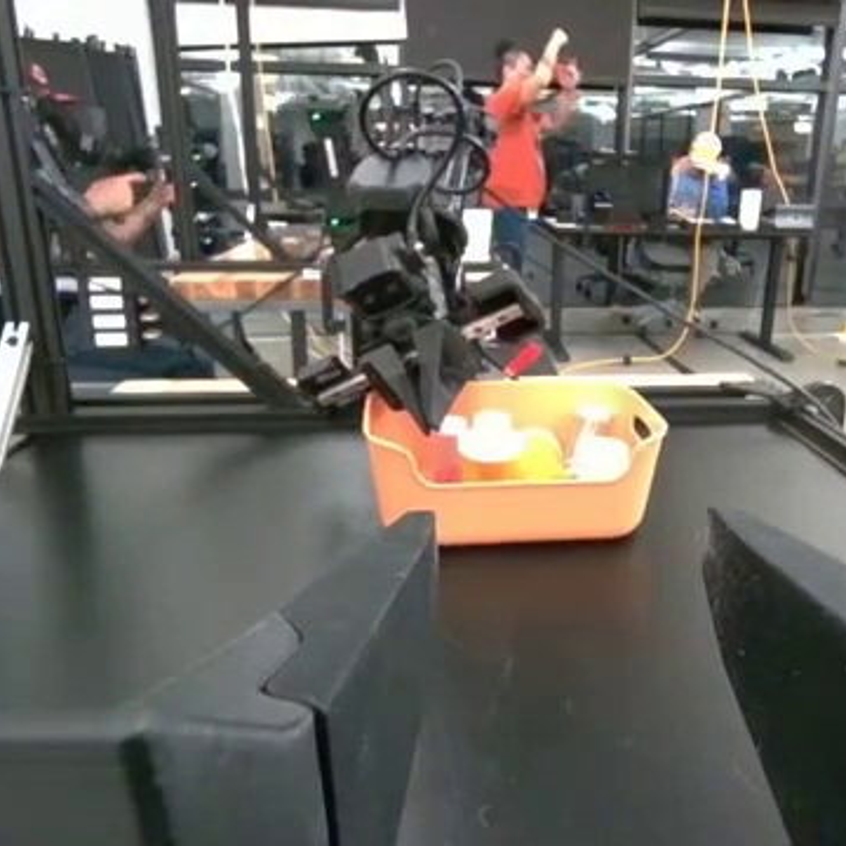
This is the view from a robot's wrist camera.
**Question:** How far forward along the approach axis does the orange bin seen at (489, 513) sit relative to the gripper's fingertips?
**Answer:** approx. 34.2 centimeters

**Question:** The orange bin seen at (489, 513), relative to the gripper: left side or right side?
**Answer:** left

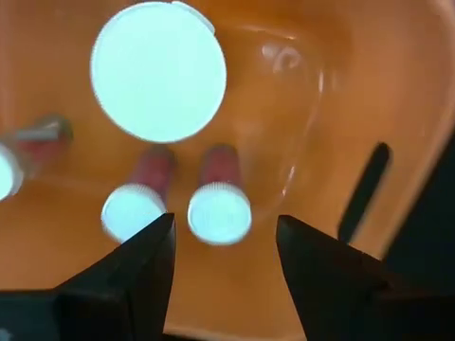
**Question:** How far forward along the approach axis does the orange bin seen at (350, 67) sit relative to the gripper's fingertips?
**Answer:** approx. 6.0 centimeters

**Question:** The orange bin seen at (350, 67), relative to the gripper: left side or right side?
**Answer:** right

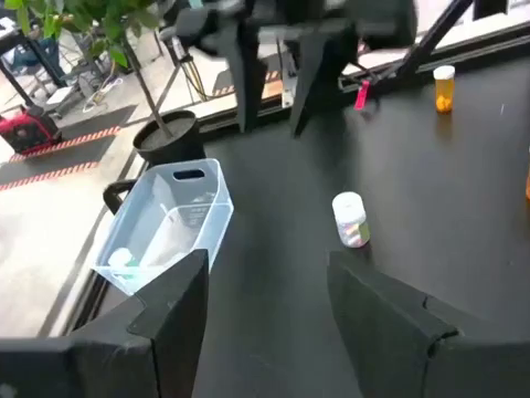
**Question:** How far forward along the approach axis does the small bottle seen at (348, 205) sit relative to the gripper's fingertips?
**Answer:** approx. 27.4 centimeters

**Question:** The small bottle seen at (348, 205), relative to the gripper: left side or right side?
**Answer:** right

